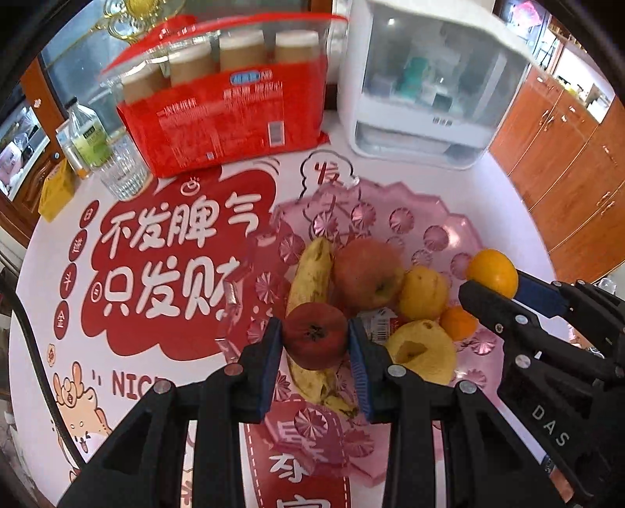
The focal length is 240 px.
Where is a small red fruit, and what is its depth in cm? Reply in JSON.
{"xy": [315, 328], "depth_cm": 10.9}
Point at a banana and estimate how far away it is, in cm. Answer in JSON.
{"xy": [309, 286], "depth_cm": 19.9}
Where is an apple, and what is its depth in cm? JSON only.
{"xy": [367, 270], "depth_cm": 20.0}
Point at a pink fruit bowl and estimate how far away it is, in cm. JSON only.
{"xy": [328, 443], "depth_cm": 14.6}
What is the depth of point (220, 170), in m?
0.331
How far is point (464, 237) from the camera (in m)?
0.220
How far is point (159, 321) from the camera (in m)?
0.232
